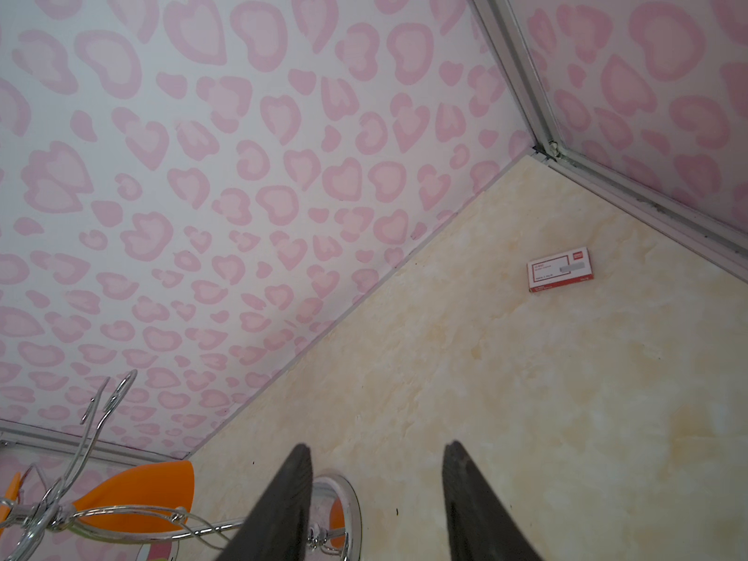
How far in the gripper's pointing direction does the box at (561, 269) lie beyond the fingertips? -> 11.4 in
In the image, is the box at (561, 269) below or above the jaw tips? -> above
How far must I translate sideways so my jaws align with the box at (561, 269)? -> 9.3 in to the right
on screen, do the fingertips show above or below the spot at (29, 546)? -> above
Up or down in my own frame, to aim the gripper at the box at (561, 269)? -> down
